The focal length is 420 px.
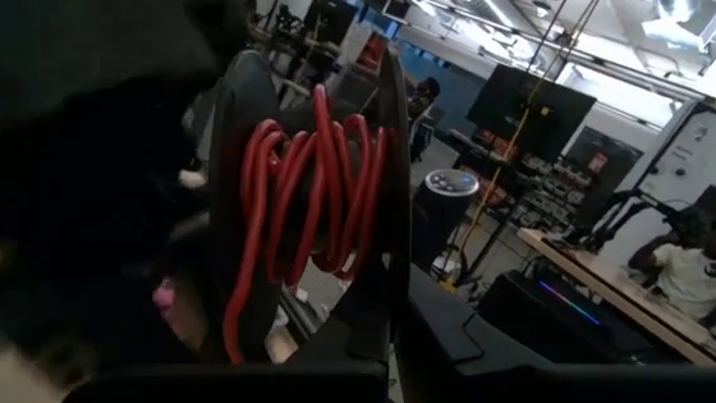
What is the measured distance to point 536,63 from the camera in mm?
4885

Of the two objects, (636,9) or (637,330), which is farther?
(636,9)

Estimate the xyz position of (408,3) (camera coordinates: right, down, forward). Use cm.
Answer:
(62.8, -248.1, 523.1)

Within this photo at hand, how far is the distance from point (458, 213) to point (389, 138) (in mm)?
888

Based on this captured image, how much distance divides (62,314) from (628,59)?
5884 millimetres

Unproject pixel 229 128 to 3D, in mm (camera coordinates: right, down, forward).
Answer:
(-32, -18, 104)

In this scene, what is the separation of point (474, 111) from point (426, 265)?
1967mm

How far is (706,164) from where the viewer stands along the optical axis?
147.05 inches

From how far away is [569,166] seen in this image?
478.3cm

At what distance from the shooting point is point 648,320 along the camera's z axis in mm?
1843

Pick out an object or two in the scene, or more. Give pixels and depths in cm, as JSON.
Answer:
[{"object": "black spool", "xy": [394, 205], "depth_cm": 10.5}]

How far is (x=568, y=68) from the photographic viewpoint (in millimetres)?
5029

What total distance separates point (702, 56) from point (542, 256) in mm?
3537

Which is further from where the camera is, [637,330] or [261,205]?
[637,330]

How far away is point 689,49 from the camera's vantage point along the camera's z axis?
4122 mm

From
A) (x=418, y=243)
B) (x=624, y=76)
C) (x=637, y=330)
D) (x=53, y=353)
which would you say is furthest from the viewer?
(x=624, y=76)

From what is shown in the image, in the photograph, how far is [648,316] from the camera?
73.02 inches

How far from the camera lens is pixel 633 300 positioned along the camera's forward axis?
1.977 meters
